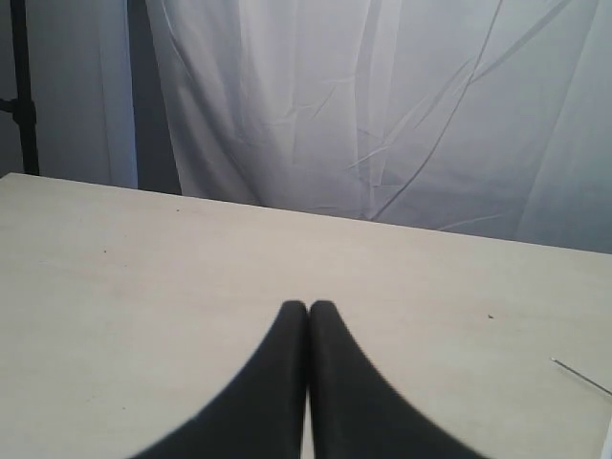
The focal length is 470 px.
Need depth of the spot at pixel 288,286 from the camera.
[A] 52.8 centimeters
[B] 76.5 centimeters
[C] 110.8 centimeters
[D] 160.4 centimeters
A
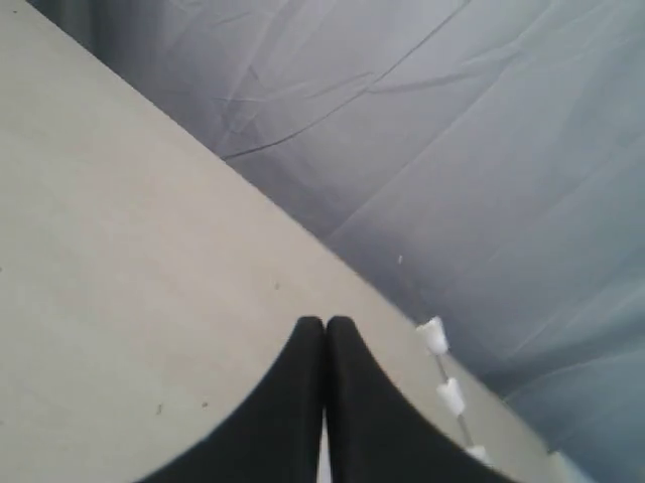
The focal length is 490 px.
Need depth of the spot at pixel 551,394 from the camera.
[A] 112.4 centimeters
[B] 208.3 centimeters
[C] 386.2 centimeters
A
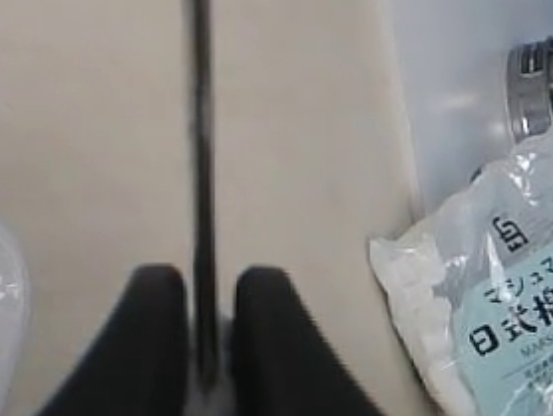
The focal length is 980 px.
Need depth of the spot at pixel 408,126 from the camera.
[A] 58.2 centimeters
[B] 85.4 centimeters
B
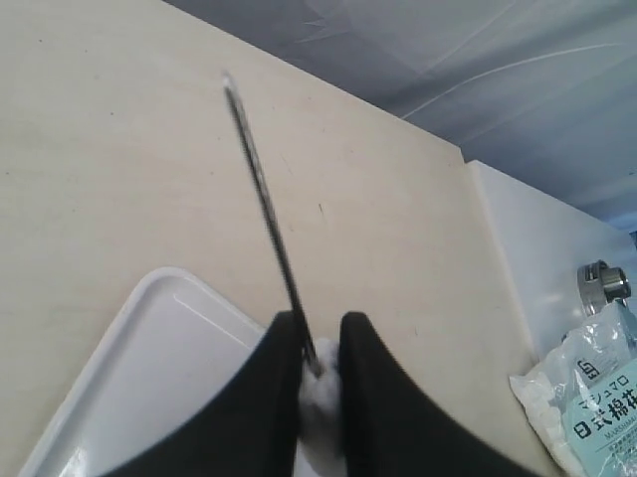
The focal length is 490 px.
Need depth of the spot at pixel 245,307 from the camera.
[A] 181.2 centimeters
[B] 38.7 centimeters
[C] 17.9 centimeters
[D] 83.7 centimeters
B
